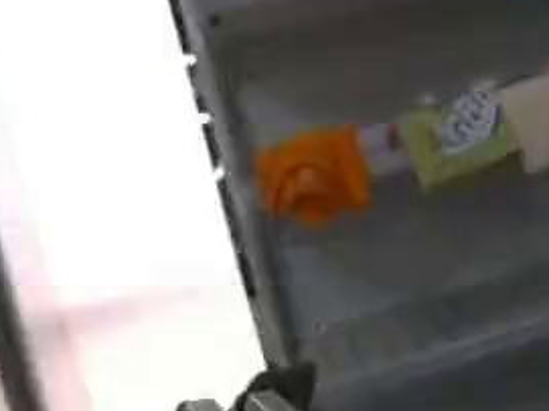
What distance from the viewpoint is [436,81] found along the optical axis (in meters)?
1.530

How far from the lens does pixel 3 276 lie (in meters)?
1.810

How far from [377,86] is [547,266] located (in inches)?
22.71

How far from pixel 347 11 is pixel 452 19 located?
1.044ft

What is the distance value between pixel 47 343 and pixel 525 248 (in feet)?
3.951

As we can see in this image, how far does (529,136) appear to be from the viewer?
1.120 m

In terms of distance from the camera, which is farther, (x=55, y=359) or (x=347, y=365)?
(x=55, y=359)

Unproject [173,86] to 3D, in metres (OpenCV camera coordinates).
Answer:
(-0.239, -0.295, 1.739)

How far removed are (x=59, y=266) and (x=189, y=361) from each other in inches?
15.64

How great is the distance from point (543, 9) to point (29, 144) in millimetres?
1298

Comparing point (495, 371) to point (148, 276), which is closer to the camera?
point (495, 371)

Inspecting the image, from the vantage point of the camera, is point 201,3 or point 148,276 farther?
point 148,276

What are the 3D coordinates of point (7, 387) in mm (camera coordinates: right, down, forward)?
(-642, 450, 1800)

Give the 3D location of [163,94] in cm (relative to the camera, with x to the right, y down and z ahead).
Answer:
(-26.4, -27.5, 174.4)

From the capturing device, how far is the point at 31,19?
1.780 metres

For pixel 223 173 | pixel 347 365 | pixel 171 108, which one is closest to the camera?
pixel 223 173

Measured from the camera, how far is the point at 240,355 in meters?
1.743

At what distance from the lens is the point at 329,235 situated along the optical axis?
151.8cm

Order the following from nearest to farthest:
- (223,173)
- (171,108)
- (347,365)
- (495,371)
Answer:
(223,173)
(347,365)
(495,371)
(171,108)

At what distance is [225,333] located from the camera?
5.734ft

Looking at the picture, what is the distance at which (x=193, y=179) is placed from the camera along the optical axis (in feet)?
5.716

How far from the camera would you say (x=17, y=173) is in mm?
1798

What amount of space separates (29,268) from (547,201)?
1.282 metres
